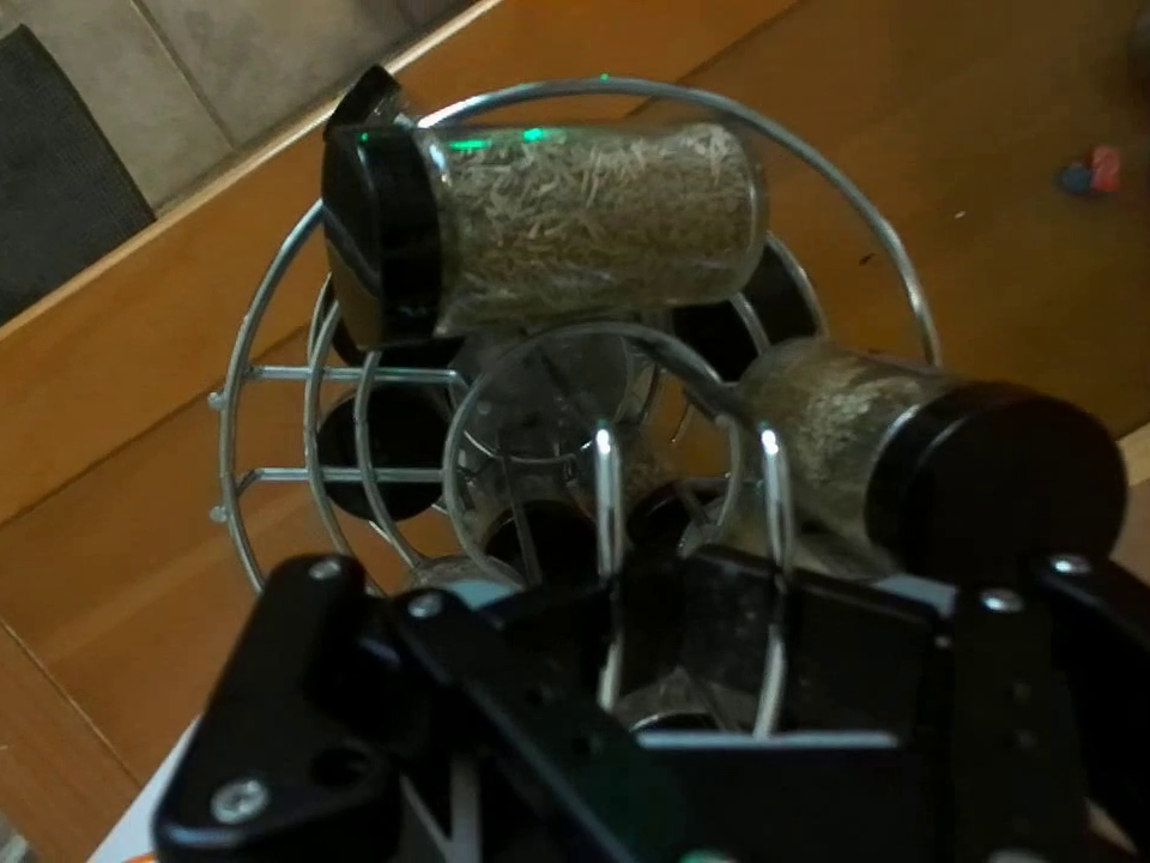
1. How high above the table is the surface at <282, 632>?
37.1 cm
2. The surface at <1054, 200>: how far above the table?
0.0 cm
